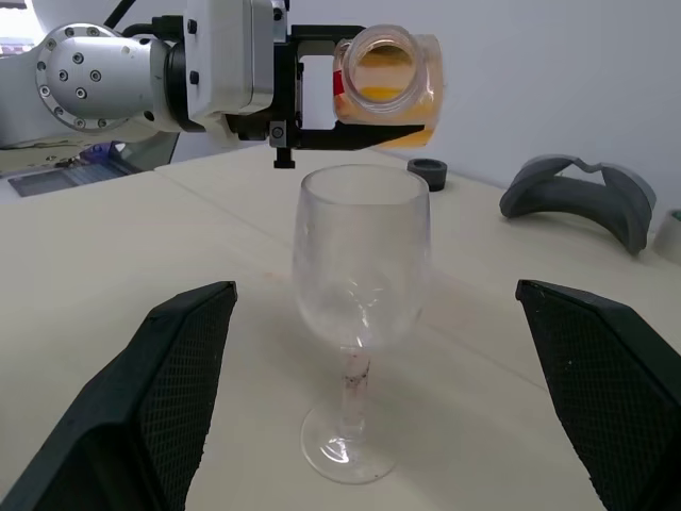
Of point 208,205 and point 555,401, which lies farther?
point 208,205

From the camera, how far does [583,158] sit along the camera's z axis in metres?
0.559

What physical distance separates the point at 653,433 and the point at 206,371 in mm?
75

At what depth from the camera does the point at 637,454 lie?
63 mm

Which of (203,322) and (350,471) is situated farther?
(350,471)

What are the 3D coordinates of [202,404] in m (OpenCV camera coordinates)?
(-0.025, 0.028, 0.079)

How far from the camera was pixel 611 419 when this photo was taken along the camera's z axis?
0.227ft

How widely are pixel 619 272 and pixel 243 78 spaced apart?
17.82 inches

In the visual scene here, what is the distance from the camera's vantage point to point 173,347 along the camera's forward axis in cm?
6.8

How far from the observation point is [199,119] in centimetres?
19.8

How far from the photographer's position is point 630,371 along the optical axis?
2.57 inches

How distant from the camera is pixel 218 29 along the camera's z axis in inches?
6.09

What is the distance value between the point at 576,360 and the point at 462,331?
0.941ft

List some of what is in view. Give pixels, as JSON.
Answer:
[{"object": "orange-yellow translucent drink", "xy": [388, 91]}]

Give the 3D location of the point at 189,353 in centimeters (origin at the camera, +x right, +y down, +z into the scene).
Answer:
(-2.5, 1.7, 7.4)

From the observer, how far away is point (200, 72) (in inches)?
6.60

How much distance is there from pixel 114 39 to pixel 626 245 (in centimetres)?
52.4

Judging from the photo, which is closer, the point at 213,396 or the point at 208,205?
the point at 213,396
